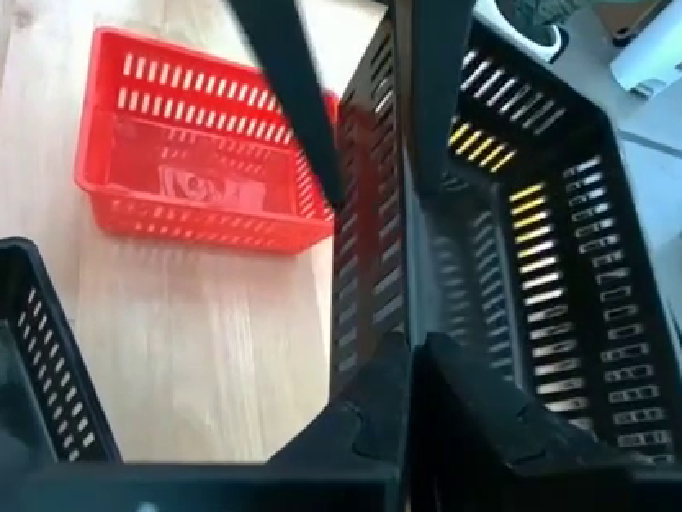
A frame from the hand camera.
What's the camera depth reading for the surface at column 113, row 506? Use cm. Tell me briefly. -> About 3.6 cm.
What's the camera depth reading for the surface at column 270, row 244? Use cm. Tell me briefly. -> About 33.0 cm.
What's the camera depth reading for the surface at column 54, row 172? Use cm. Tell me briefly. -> About 30.5 cm.
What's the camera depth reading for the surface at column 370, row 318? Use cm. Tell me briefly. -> About 11.9 cm.
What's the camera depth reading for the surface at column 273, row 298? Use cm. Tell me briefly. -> About 32.9 cm.
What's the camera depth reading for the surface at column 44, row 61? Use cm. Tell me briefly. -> About 33.8 cm.
